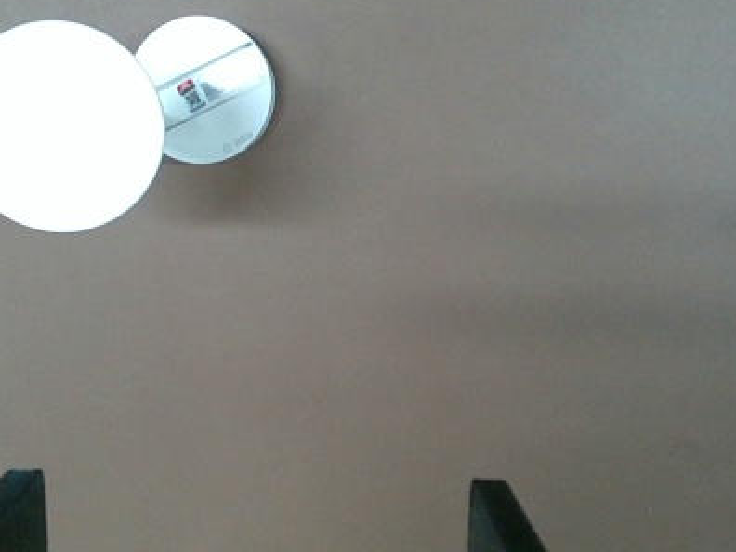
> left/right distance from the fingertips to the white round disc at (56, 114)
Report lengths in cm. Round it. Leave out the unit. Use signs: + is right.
-13
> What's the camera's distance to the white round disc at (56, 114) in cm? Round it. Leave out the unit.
40
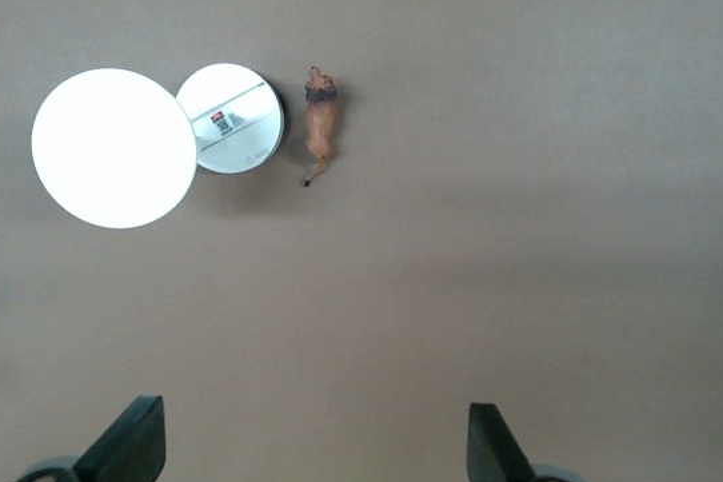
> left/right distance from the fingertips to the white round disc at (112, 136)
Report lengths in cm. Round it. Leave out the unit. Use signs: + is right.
-17
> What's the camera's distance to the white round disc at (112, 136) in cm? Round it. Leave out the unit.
38
